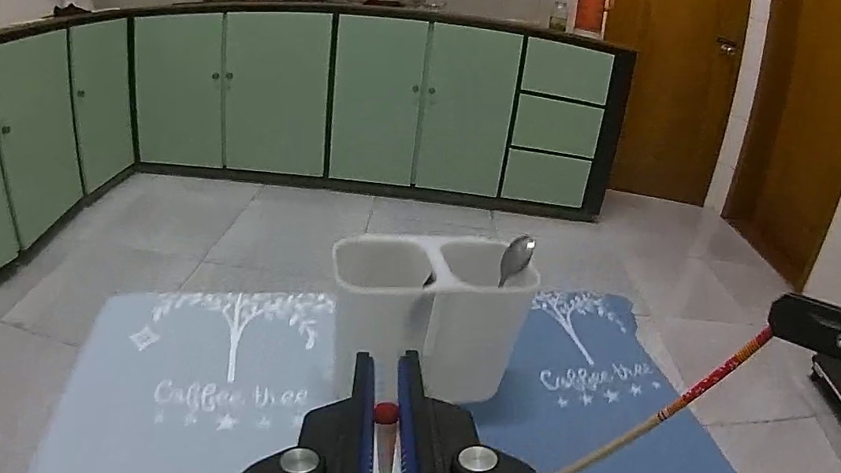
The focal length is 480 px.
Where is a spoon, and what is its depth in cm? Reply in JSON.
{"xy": [516, 258], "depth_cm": 38.1}
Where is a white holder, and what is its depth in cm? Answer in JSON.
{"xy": [431, 326], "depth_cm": 34.8}
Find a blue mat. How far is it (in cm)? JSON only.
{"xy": [196, 461], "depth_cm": 31.0}
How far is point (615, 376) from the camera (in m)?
0.432
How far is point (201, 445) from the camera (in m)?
0.324
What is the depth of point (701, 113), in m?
2.222
